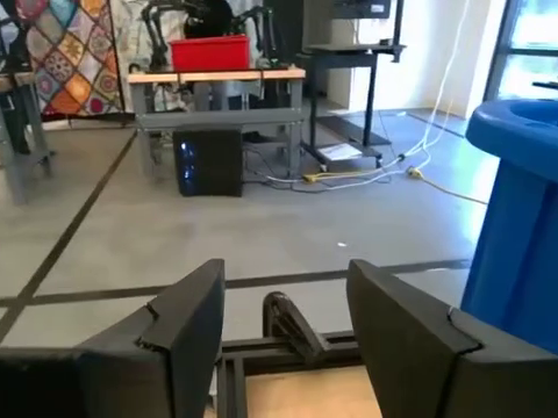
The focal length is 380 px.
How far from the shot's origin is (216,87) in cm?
279.6

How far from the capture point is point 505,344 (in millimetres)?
63

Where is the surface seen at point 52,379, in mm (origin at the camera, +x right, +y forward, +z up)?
(-21, 34, -16)

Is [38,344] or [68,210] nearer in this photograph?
[38,344]

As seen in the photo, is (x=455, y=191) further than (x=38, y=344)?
Yes

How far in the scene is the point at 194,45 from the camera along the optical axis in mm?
2507

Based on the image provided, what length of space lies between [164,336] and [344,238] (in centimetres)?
217.6

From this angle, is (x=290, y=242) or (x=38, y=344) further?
(x=290, y=242)

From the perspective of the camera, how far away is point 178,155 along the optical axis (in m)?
2.582

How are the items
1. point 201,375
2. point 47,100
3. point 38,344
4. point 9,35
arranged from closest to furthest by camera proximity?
1. point 201,375
2. point 38,344
3. point 9,35
4. point 47,100

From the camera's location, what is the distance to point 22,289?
1.665 meters

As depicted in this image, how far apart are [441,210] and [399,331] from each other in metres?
2.705

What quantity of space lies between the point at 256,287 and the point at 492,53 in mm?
4434

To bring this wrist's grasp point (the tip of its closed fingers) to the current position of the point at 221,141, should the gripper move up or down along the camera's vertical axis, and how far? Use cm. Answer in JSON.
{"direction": "up", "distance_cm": 48.1}

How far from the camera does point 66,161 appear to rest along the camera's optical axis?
333.6cm

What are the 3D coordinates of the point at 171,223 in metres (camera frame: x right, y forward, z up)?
(-0.681, 2.329, -0.091)

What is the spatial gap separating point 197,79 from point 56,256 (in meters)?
1.423

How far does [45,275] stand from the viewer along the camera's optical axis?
1.780 m

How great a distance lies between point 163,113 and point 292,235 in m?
1.342

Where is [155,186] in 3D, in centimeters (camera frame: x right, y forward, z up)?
(-96.9, 287.2, 17.7)

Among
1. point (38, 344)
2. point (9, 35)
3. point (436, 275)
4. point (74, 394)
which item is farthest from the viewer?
point (9, 35)

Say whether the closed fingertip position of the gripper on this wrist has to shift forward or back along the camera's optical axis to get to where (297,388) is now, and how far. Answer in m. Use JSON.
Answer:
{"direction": "forward", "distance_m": 0.175}

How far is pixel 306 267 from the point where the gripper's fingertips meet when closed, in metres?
1.838

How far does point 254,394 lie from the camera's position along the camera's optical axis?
27.9 centimetres

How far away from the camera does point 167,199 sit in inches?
105.13

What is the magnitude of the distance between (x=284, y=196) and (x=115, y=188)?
1.294m

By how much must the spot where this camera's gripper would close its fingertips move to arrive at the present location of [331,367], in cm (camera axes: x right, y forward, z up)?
(3.8, 18.6, -10.4)
